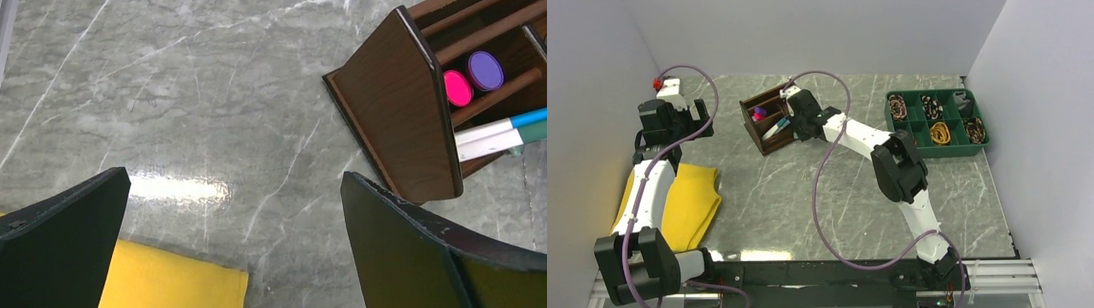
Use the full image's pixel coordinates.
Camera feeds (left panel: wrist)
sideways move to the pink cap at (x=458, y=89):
right by 0.147 m
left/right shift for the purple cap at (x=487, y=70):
right by 0.154 m
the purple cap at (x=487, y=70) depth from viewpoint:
0.233 m
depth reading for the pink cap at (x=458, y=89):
0.253 m
